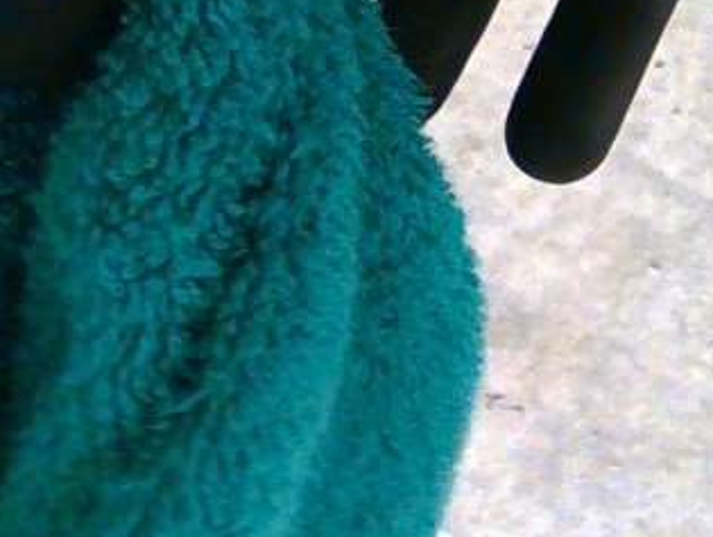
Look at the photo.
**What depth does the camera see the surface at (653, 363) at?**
0.644 metres

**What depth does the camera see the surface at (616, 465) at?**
0.662 metres

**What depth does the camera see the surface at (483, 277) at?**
0.653 metres

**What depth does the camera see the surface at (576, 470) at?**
0.668 metres

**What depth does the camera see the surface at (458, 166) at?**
0.641 metres

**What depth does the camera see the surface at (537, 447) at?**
0.670 metres

